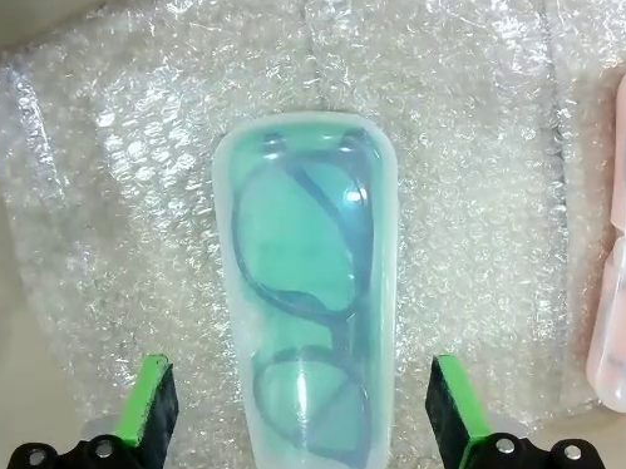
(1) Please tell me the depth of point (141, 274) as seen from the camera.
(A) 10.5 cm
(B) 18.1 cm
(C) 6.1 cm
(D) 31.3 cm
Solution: (B) 18.1 cm
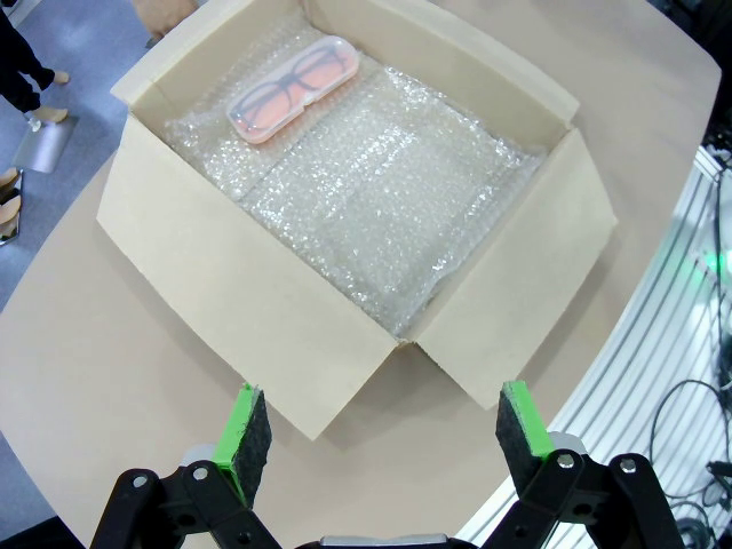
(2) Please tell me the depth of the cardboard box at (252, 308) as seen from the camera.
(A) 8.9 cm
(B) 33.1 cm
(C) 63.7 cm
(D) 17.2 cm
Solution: (B) 33.1 cm
